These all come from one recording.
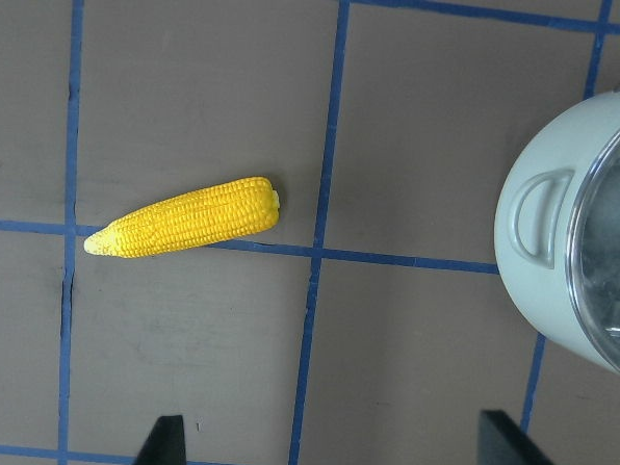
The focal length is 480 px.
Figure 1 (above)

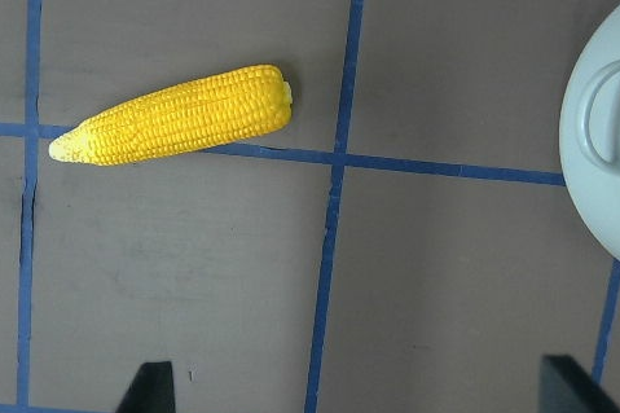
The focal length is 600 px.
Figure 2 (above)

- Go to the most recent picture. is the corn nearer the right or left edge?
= left
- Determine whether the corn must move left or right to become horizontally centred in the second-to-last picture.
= right
